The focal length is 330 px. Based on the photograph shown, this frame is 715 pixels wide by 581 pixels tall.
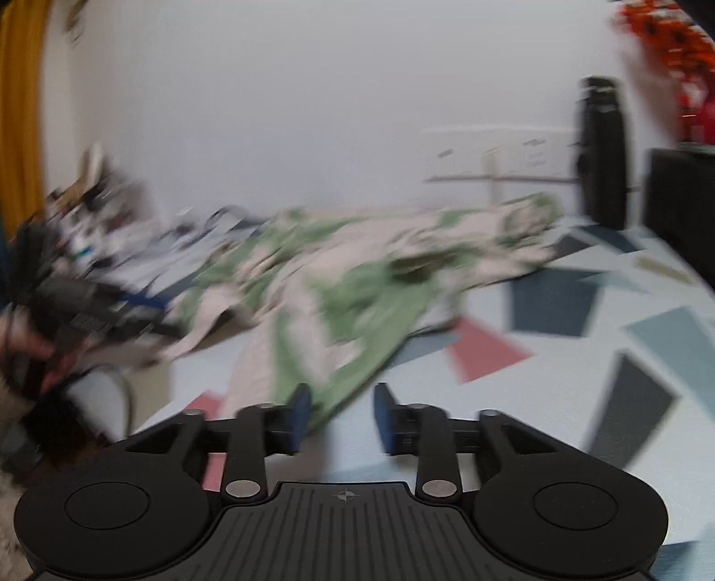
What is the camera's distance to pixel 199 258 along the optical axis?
577mm

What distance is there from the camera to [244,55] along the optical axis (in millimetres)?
611

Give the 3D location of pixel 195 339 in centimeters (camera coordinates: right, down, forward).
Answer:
(-12.9, 2.5, 27.6)

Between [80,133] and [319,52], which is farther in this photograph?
[80,133]

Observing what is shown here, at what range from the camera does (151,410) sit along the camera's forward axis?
212 millimetres

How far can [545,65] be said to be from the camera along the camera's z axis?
0.386m

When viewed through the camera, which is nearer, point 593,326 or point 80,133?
point 593,326

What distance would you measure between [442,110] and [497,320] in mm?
480

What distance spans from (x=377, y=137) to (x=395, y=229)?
30.7 centimetres

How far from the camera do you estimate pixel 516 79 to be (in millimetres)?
429

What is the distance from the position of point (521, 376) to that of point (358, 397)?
10.1 centimetres

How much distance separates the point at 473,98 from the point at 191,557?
2.210 feet

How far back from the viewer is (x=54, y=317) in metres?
0.216

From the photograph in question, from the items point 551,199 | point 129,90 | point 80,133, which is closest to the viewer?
point 551,199

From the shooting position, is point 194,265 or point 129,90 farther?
point 129,90

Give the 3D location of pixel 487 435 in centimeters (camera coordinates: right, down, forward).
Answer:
(3.8, 3.2, 7.7)

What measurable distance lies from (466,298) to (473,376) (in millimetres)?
106

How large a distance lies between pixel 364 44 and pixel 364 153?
0.240 m

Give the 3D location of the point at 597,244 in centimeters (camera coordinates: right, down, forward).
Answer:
(34.7, -9.1, 35.0)

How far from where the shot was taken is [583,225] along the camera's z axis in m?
0.425

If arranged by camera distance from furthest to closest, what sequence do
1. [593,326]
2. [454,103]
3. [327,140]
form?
[327,140], [454,103], [593,326]

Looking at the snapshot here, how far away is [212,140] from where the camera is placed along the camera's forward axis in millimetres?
771

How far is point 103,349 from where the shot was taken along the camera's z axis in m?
0.302
